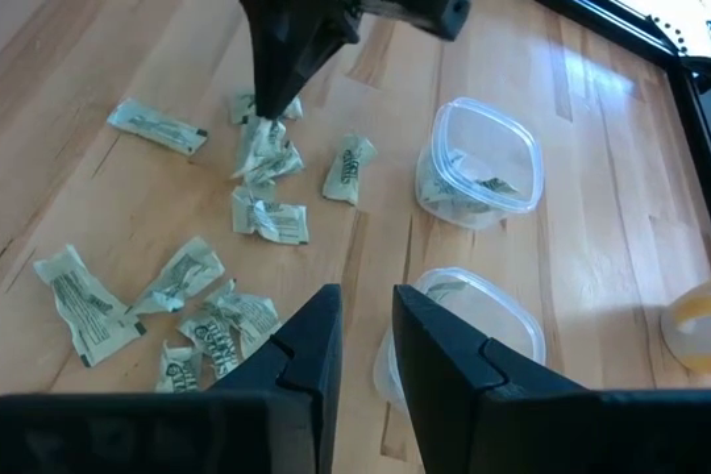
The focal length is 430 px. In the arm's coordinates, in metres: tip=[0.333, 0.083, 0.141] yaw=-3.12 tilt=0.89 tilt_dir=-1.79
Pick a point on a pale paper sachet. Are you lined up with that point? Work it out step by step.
Pale paper sachet: at (91, 310)
Spot straight below the gripper: (277, 394)
Gap right in the image ≈ -0.101 m
Gap up in the image ≈ 0.035 m
Image right, in the arm's axes = (cos(yaw), sin(yaw)) = (cos(-3.12), sin(-3.12)) = (-1.000, -0.022)
Image up, in the arm's axes = (-sin(yaw), cos(yaw)) = (0.022, -1.000)
Move = gap right · image right + gap up · image up = -0.101 · (-1.000, -0.022) + 0.035 · (0.022, -1.000) = (0.102, -0.033) m
Goal = tip + move = (0.333, 0.083) + (0.102, -0.033) = (0.435, 0.050) m
Length of the move = √(0.102² + (-0.033)²) = 0.107 m
Lined up (within 0.02 m)? 0.107 ≥ 0.02, so no
